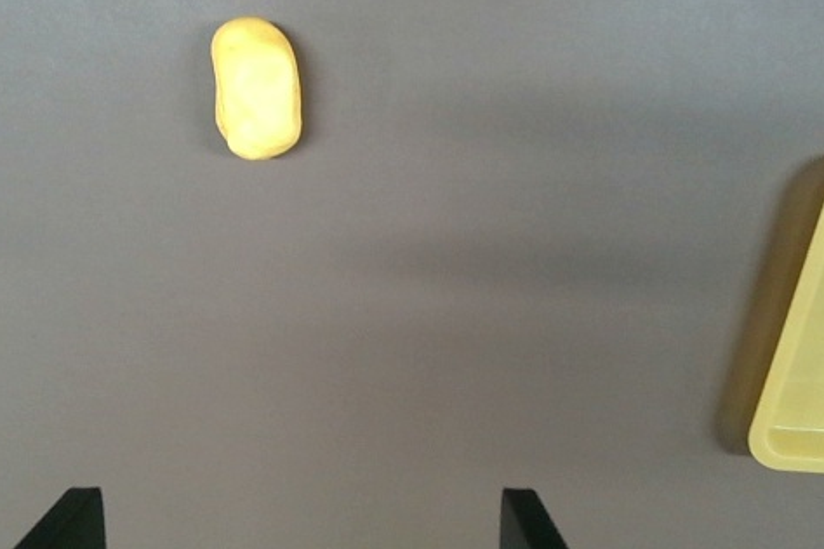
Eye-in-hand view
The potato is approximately 5.6 cm in width.
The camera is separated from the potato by 42.8 cm.
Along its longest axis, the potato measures 9.0 cm.
